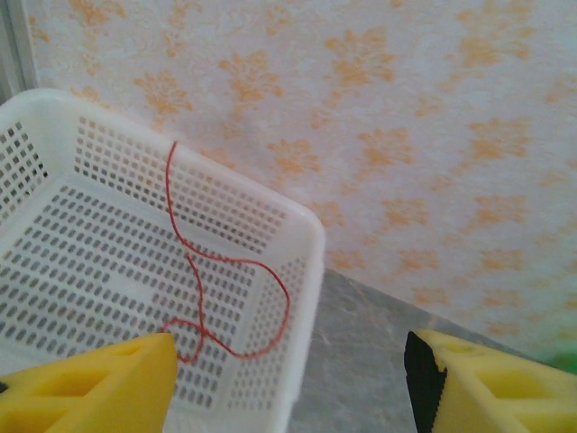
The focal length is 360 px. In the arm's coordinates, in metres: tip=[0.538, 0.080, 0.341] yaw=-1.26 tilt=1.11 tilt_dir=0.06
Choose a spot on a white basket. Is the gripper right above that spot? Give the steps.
White basket: pixel (95, 271)
Where the gripper would land: (142, 426)
Gap right in the image ≈ -0.081 m
Gap up in the image ≈ 0.144 m
Image right, in the arm's axes = (cos(yaw), sin(yaw)) = (cos(-1.26), sin(-1.26)) = (0.306, -0.952)
Image up, in the arm's axes = (-sin(yaw), cos(yaw)) = (0.952, 0.306)
Move = gap right × image right + gap up × image up = -0.081 × (0.306, -0.952) + 0.144 × (0.952, 0.306) = (0.112, 0.121) m
New position = tip + move = (0.538, 0.080) + (0.112, 0.121) = (0.650, 0.201) m
Length of the move = √(0.112² + 0.121²) = 0.165 m
Lined up (within 0.02 m)? 0.165 ≥ 0.02, so no
